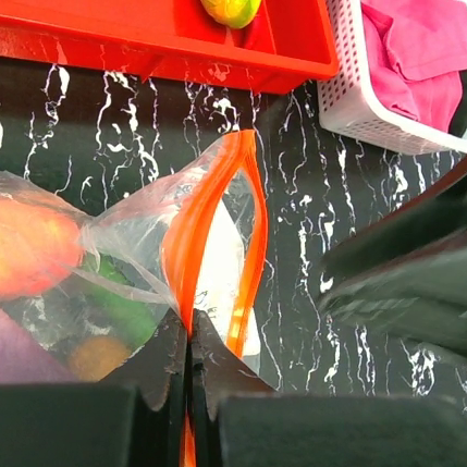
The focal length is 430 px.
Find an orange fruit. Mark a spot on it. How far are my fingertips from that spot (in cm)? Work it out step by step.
Where the fingertips would meet: at (192, 318), depth ≈ 14.9 cm
Orange fruit: at (17, 248), depth ≈ 28.7 cm
Ahead = object depth - fingertip depth = 28.7 - 14.9 = 13.8 cm
Right of the fingertips ≈ -12.0 cm
Down from the fingertips ≈ -2.9 cm
Straight-line distance = √(ahead² + right² + down²) = √(13.8² + (-12.0)² + (-2.9)²) = 18.5 cm
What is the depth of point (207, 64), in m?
0.43
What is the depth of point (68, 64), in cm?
39.5
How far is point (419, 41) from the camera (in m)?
0.54
